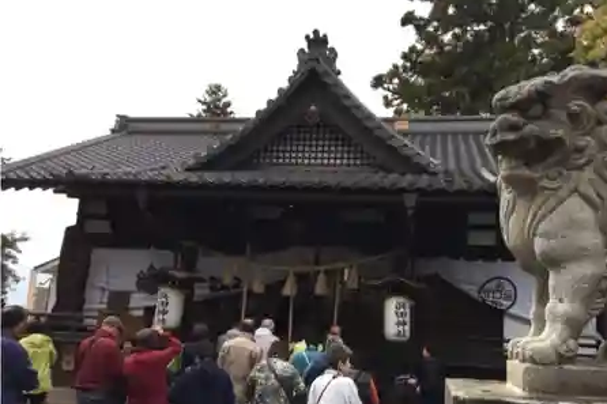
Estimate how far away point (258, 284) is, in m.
10.715
